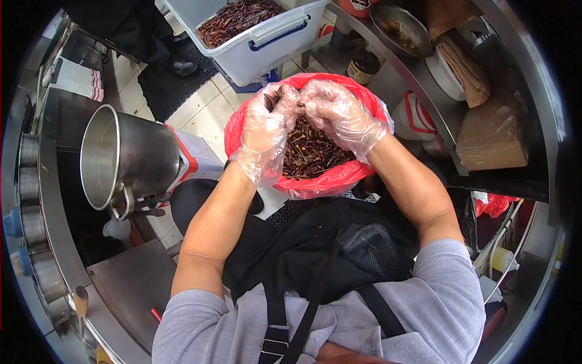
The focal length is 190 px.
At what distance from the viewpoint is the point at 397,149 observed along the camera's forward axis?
0.263 m

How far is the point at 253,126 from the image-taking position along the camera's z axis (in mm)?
252

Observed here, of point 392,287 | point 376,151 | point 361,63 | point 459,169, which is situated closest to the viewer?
point 392,287

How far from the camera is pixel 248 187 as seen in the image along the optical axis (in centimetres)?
29.6

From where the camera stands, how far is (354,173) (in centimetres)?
35.4

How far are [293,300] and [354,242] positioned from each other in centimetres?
14.1

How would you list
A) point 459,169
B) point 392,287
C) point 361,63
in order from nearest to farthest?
point 392,287, point 459,169, point 361,63

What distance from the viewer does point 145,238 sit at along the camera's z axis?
87.1cm

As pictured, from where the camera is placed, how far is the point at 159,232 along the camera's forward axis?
900mm

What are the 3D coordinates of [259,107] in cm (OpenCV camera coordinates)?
(-4.0, -11.2, 25.3)

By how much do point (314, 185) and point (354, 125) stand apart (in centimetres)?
15.0

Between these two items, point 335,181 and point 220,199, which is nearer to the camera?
point 220,199

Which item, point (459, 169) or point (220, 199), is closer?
point (220, 199)

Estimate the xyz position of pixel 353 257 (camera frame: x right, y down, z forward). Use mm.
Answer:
(128, 141, 322)

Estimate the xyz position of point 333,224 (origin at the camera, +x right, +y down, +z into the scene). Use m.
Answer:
(0.116, 0.100, 0.450)

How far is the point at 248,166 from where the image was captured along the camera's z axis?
0.262m

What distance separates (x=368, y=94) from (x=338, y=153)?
0.142m

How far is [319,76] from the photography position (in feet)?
1.006

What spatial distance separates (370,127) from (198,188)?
14.42 inches

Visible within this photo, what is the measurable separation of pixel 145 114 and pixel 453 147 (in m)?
1.469

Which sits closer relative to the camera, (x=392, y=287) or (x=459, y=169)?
(x=392, y=287)

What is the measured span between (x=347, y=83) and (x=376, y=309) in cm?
37.3

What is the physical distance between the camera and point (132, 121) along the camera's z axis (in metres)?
0.314
